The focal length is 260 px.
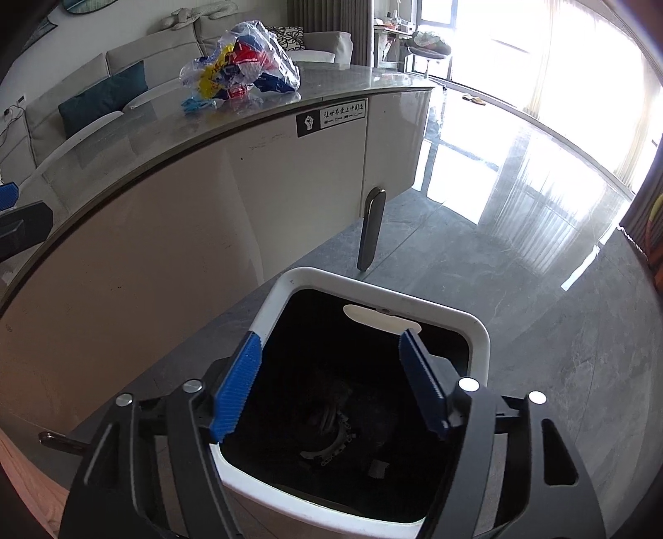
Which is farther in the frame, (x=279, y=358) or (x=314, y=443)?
(x=314, y=443)

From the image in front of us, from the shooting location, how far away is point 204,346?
485 millimetres

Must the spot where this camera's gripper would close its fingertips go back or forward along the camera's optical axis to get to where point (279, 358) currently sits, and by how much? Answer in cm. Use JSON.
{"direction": "forward", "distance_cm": 11.7}

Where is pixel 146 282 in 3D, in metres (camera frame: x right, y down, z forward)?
(-0.195, 0.011, 0.217)

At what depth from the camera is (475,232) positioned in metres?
0.700

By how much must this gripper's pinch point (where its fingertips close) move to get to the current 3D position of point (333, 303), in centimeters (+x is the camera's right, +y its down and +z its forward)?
(0.1, -0.8, 11.2)

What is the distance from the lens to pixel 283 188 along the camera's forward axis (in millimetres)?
289

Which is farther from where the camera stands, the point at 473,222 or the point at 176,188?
the point at 473,222

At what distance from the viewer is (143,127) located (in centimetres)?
24.2

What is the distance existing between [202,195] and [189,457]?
22.8cm

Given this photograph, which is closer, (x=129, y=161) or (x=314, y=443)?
(x=129, y=161)

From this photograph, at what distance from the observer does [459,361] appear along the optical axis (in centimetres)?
20.3

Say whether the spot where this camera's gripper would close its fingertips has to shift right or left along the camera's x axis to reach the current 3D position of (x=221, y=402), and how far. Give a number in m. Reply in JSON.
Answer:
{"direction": "left", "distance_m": 0.036}

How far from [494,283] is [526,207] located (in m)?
0.560

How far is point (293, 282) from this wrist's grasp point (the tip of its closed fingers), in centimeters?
11.2

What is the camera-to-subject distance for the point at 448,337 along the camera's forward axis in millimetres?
211

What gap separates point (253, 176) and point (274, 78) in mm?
124

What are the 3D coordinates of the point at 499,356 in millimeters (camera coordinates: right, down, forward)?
(373, 185, 449)

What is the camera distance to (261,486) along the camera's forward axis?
0.122m

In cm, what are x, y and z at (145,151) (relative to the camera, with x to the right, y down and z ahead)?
(-17.3, -11.3, 17.0)

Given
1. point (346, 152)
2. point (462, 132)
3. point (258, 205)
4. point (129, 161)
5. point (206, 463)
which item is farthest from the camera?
point (462, 132)

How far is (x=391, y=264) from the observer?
2.025ft

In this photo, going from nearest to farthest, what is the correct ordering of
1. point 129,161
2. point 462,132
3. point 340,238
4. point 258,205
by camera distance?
point 129,161 < point 258,205 < point 340,238 < point 462,132

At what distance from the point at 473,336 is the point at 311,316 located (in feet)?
0.532

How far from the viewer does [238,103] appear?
0.236m

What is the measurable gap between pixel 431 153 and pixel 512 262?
2.321 feet

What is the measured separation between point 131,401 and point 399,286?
0.567m
